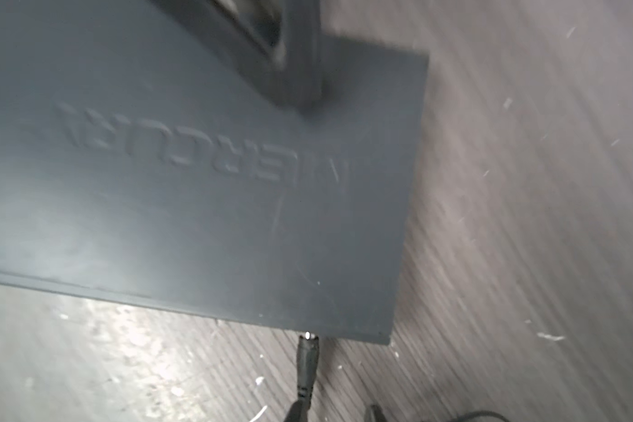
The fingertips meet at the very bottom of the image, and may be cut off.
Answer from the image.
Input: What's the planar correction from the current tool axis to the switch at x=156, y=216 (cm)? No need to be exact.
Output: left 6 cm; up 5 cm
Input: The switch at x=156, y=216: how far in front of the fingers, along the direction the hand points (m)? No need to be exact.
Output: 0.04 m
